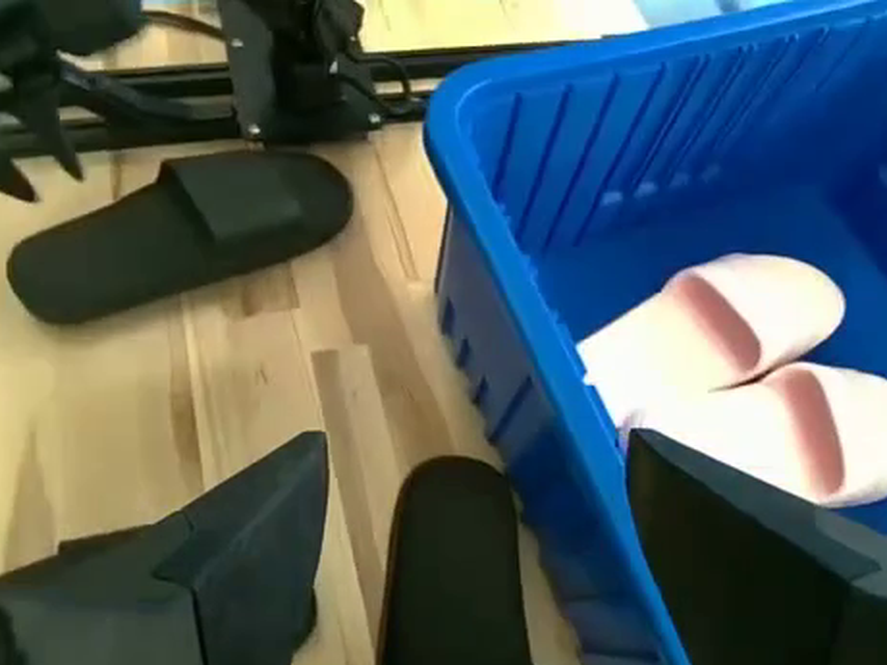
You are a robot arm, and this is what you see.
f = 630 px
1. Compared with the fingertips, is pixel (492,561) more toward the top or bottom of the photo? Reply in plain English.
Pixel (492,561) is closer to the bottom edge than the fingertips.
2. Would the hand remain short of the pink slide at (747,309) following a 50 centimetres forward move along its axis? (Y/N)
N
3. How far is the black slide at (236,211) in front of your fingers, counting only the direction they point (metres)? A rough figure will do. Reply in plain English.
The along-axis distance from the fingertips to the black slide at (236,211) works out to 0.38 metres.
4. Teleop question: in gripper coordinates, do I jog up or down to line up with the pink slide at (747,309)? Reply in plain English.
For pointing at the pink slide at (747,309), the required vertical shift in the tool frame is down.
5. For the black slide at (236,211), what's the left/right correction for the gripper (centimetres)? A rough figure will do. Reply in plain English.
Measured sideways from the fingers, the position of the black slide at (236,211) is 15 centimetres to the left.
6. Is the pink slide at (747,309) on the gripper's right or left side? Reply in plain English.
Horizontally, the pink slide at (747,309) is offset from the gripper to the right.
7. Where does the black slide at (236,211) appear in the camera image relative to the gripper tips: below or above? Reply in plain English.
In the camera image, the black slide at (236,211) is above the gripper tips.
